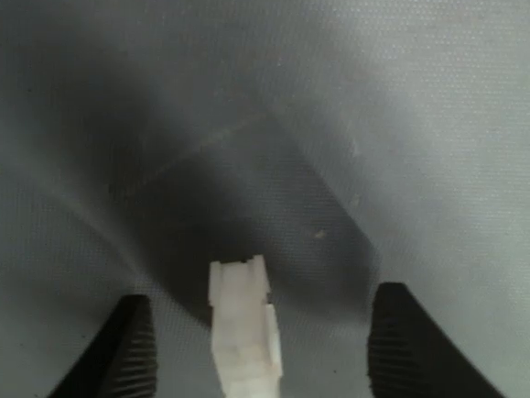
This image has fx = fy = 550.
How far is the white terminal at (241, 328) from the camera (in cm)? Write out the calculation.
Real span ≈ 1.3 cm
Edges: (211, 331), (278, 325)
Apparent span = √((278 - 211)² + (331 - 325)²) = 67 px
Distance = focal length × real span / apparent span = 550 × 1.3 / 67 = 10.7 cm
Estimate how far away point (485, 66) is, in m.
0.101
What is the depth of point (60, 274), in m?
0.123
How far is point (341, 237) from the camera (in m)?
0.119
